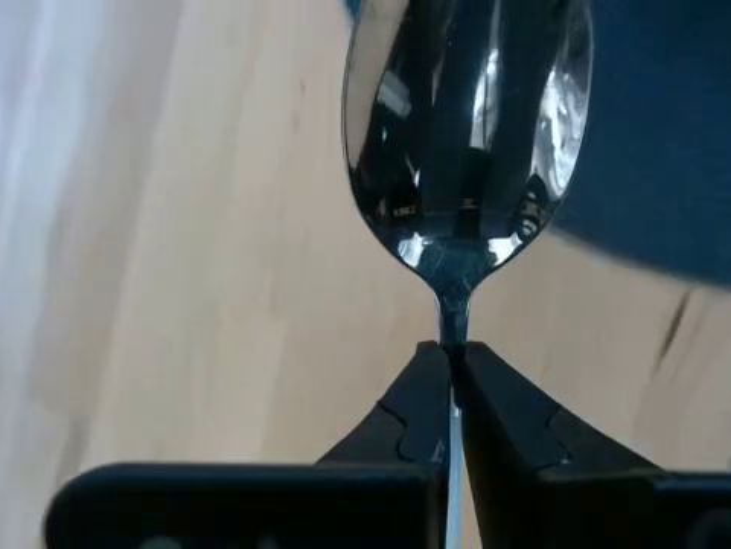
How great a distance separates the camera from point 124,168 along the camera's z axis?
0.23m

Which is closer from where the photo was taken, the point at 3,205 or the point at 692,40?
the point at 692,40

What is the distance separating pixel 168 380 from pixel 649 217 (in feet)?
0.62

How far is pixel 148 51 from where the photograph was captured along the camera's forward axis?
0.23 meters

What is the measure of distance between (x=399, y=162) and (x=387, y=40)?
24 mm

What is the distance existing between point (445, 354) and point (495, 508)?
3.4 cm

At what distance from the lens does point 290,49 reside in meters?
0.21

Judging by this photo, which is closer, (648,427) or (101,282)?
(648,427)

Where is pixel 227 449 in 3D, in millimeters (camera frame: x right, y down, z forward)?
(-54, 68, 194)

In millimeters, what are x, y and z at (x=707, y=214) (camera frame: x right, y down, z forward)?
(108, -19, 149)

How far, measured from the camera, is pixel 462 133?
97 mm

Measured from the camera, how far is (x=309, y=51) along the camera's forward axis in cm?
20.4

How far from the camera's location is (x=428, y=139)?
98 millimetres

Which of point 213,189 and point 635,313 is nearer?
point 635,313

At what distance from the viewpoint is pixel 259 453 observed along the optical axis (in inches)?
7.46

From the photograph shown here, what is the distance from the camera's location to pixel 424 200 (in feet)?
0.33

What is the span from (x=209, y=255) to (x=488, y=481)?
6.50 inches

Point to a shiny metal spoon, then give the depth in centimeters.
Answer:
(469, 138), 9.7 centimeters
